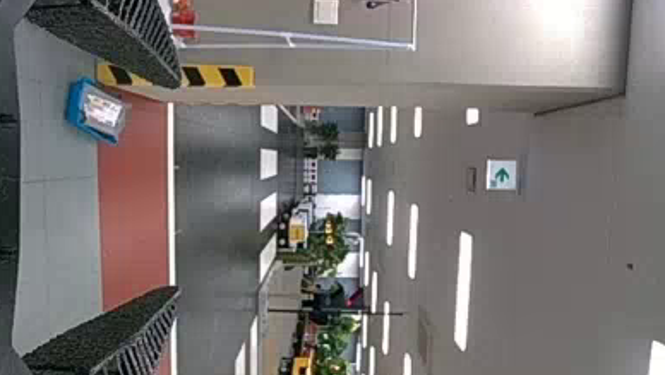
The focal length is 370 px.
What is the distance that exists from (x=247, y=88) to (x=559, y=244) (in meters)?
2.165

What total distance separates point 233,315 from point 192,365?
1.513 m

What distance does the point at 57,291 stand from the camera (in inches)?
64.40

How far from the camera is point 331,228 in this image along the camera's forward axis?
1025.9 centimetres

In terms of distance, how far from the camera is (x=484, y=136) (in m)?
3.629

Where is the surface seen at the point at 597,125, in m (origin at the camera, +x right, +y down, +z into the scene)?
(1.491, -0.348, 2.076)

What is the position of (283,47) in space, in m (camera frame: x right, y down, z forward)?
(-0.230, -0.660, 1.737)

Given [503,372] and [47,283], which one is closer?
[47,283]

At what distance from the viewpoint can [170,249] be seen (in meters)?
2.839

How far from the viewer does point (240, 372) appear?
5.279 m

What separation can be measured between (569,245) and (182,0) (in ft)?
8.337

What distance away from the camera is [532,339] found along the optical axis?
267.1 cm

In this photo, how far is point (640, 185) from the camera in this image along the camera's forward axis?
1.773m

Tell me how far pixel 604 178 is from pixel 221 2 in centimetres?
222.7

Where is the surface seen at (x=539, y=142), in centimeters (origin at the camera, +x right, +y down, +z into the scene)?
(148.2, -32.0, 265.5)

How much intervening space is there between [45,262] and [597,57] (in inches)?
108.77

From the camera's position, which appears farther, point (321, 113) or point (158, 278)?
point (321, 113)

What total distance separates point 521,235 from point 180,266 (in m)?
2.742

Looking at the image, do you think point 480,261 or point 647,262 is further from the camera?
point 480,261

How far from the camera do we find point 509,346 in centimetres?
300.5

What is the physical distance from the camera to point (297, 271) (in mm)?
9935

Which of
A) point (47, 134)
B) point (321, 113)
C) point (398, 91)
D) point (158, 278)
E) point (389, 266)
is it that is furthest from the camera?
point (321, 113)

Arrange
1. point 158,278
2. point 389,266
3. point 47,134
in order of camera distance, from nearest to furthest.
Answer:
point 47,134
point 158,278
point 389,266
